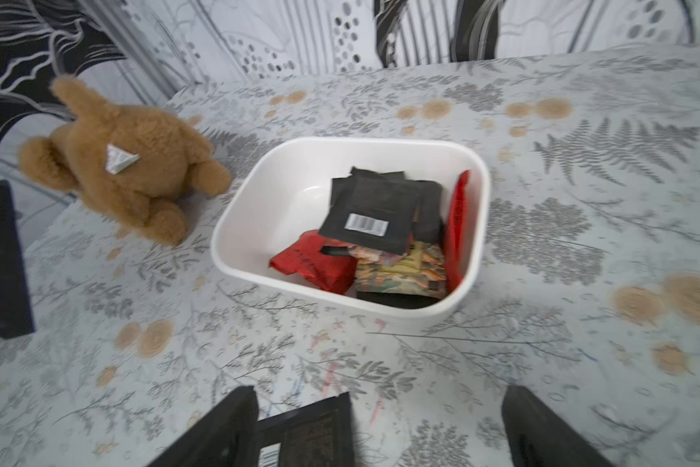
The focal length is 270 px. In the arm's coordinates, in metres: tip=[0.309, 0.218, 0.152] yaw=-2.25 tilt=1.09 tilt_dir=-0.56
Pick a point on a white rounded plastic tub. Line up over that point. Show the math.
White rounded plastic tub: at (279, 206)
Going straight down, the gripper lands at: (422, 428)
Error right in the picture ~ -0.152 m
Error up in the picture ~ 0.211 m
Picture right, in the arm's axes = (cos(yaw), sin(yaw)) = (cos(-2.25), sin(-2.25)) = (-0.628, -0.778)
Picture up, in the arm's axes = (-sin(yaw), cos(yaw)) = (0.778, -0.628)
Move = error right * picture right + error up * picture up = -0.152 * (-0.628, -0.778) + 0.211 * (0.778, -0.628) = (0.260, -0.014) m
Target = tip + move = (0.309, 0.218) + (0.260, -0.014) = (0.569, 0.204) m
Distance to move = sqrt(0.260**2 + (-0.014)**2) = 0.260 m
Already lined up (within 0.02 m)? 0.260 >= 0.02, so no
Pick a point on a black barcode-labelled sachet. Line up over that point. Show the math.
Black barcode-labelled sachet: at (366, 225)
Going straight down, the gripper lands at: (422, 428)
Error right in the picture ~ -0.032 m
Error up in the picture ~ 0.139 m
Picture right, in the arm's axes = (cos(yaw), sin(yaw)) = (cos(-2.25), sin(-2.25)) = (-0.628, -0.778)
Picture up, in the arm's axes = (-sin(yaw), cos(yaw)) = (0.778, -0.628)
Move = error right * picture right + error up * picture up = -0.032 * (-0.628, -0.778) + 0.139 * (0.778, -0.628) = (0.128, -0.062) m
Target = tip + move = (0.309, 0.218) + (0.128, -0.062) = (0.437, 0.156) m
Distance to move = sqrt(0.128**2 + (-0.062)**2) = 0.142 m
Already lined up (within 0.02 m)? 0.142 >= 0.02, so no
